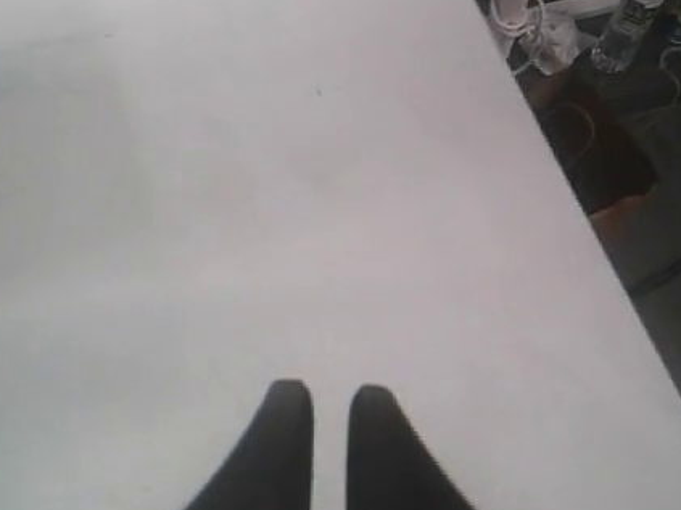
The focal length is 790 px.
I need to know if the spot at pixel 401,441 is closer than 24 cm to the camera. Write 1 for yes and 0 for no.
1

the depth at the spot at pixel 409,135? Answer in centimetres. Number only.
49.0

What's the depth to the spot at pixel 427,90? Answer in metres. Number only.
0.506

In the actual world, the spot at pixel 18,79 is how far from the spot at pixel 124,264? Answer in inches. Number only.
6.2

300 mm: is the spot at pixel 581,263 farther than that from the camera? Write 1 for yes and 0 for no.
1

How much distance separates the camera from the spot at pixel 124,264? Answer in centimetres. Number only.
44.6

